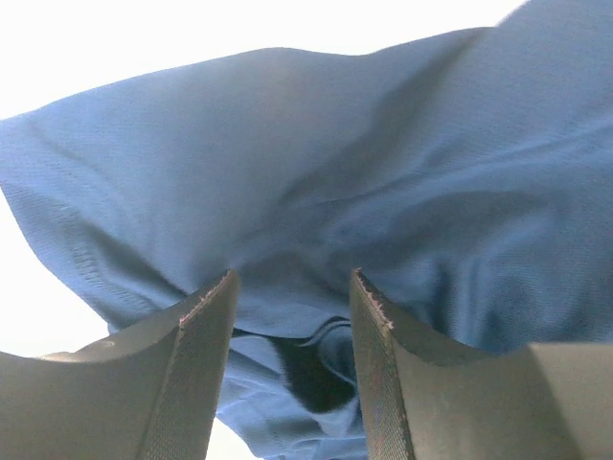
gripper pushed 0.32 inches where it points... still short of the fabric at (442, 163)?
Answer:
yes
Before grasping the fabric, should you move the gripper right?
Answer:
yes
